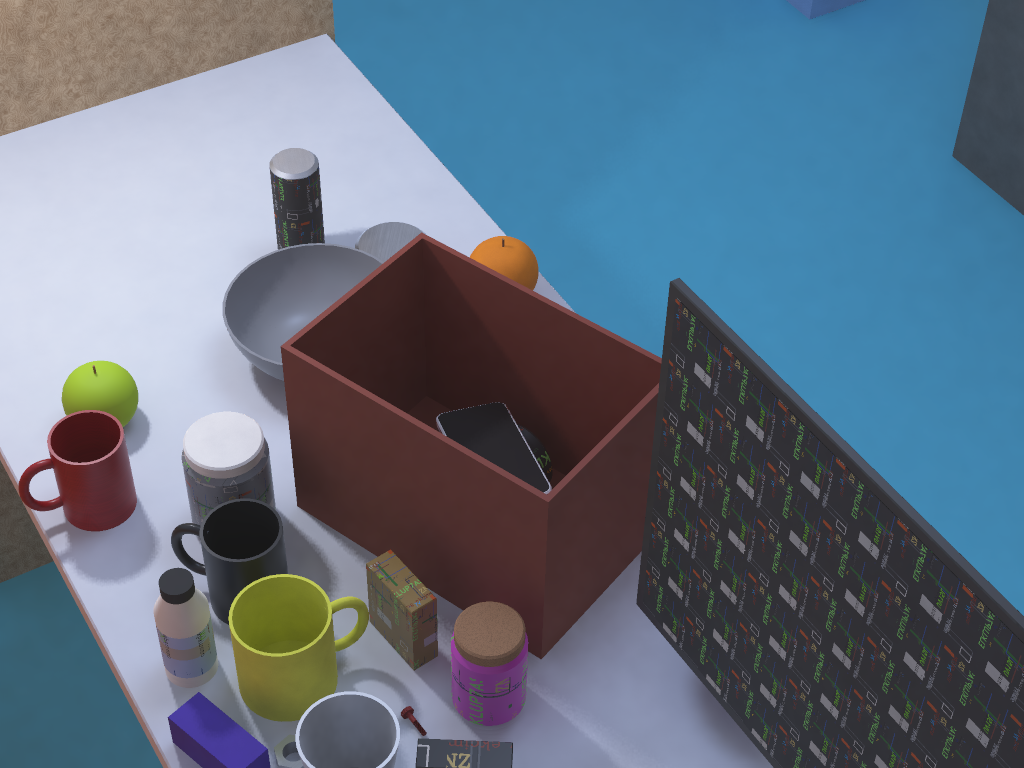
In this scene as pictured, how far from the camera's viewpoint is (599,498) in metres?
1.602

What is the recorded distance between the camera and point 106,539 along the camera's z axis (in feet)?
5.770

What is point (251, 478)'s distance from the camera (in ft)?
5.532

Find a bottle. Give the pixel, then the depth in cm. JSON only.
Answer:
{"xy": [185, 630], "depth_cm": 158.0}

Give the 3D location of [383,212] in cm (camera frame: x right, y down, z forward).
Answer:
(-14.9, -19.9, 210.8)

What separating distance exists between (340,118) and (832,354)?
3.775 ft

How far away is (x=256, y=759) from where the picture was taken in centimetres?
154.3

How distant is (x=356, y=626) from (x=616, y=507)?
25.8cm

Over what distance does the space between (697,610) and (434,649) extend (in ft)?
1.046

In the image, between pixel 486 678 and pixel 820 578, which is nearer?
pixel 820 578

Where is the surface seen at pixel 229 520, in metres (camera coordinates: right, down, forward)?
(-0.261, 0.126, 1.680)

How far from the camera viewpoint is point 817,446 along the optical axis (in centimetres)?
118.1

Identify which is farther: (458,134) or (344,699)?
(458,134)

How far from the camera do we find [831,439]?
1166 mm

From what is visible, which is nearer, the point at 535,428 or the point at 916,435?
the point at 535,428

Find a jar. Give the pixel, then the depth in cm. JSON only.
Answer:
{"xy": [489, 663], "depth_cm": 154.7}

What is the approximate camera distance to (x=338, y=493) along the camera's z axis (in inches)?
67.92

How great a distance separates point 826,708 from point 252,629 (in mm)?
566

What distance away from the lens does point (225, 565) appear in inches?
63.89
